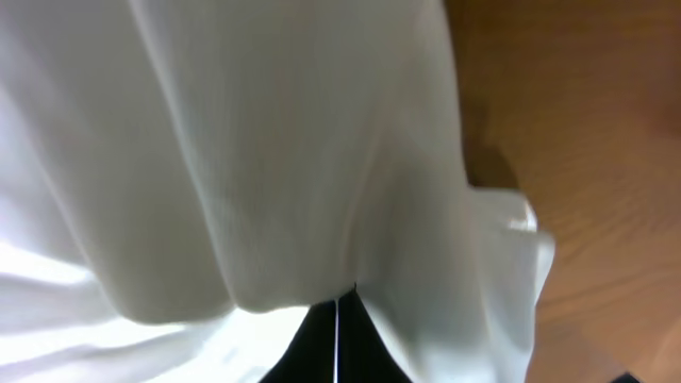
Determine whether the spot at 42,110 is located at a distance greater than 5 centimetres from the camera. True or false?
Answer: True
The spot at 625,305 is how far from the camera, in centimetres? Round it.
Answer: Approximately 34 centimetres
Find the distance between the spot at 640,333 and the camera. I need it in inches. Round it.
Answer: Approximately 16 inches
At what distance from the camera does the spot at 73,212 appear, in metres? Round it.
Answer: Approximately 0.08 metres
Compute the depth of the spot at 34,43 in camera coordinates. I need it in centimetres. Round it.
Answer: Approximately 7 centimetres
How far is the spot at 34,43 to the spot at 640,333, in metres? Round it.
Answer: Approximately 0.59 metres
